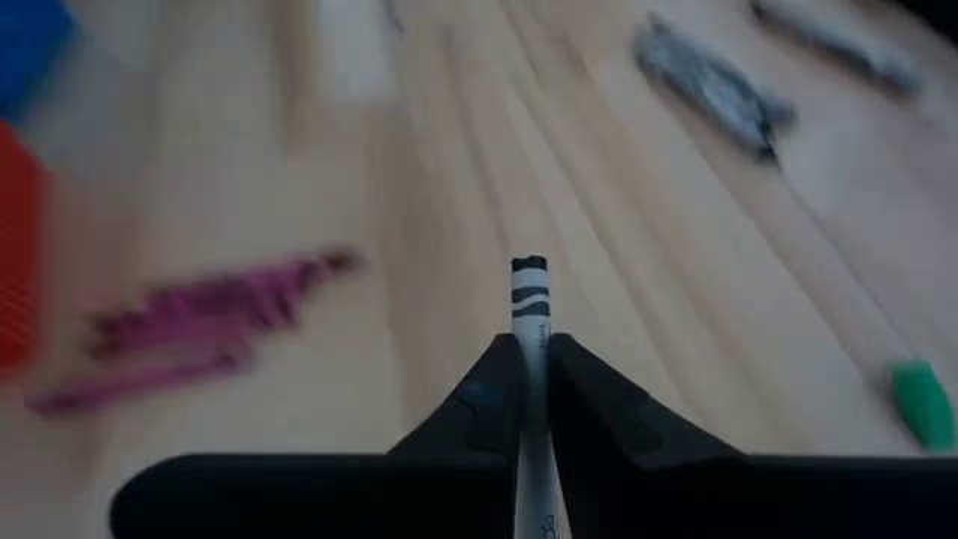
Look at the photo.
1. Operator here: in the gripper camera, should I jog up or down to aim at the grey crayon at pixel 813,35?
up
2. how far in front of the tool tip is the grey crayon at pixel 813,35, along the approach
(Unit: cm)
~15.7 cm
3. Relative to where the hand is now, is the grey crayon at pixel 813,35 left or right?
right
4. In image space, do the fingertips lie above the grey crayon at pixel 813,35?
no
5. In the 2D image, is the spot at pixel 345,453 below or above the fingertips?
below
